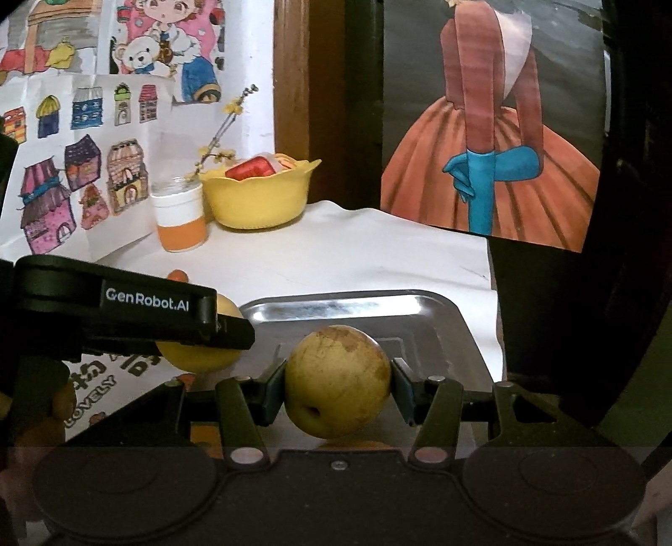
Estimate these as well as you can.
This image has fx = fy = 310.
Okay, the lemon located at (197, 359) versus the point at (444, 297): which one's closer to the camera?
The lemon located at (197, 359), I think.
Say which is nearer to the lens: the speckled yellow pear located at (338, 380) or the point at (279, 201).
The speckled yellow pear located at (338, 380) is the nearer one.
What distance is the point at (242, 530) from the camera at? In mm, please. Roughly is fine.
Somewhere near 36 mm.
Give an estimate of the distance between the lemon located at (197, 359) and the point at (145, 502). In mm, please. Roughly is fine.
My estimate is 146 mm.
